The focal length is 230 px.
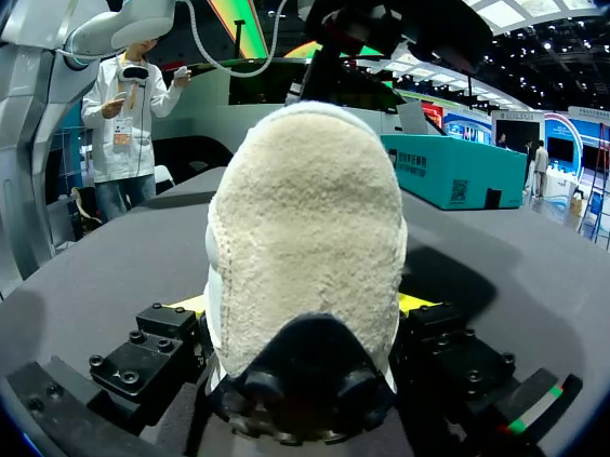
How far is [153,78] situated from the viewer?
802 millimetres

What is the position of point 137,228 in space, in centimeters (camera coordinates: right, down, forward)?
(-25.7, 0.5, 28.6)

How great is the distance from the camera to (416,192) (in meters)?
0.478

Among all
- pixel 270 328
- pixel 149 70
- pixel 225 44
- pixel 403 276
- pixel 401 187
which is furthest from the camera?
pixel 225 44

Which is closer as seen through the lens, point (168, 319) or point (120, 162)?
point (168, 319)

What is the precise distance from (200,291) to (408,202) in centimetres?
40.8

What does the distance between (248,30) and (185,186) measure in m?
5.303

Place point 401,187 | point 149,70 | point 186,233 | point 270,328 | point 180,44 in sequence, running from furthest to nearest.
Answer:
point 180,44 > point 149,70 > point 401,187 > point 186,233 > point 270,328

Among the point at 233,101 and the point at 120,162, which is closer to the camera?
the point at 120,162

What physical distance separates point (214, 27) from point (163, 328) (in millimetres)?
5642

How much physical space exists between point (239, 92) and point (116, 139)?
1902mm

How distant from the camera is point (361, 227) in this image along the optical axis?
2.40 inches

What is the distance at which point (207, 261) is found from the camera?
0.710 ft

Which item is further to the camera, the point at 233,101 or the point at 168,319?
the point at 233,101

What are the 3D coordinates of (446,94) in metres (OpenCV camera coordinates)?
(4.073, -3.708, 4.771)

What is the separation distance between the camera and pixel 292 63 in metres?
2.106

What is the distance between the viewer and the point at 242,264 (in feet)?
0.191

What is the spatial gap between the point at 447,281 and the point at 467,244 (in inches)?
4.25

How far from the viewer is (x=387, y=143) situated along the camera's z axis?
2.017ft

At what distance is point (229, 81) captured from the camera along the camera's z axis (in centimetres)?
214.2

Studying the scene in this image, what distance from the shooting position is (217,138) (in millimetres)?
2343

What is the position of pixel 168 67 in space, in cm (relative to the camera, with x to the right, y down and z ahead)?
(-266.2, -307.3, 302.1)

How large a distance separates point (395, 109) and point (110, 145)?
2767 millimetres
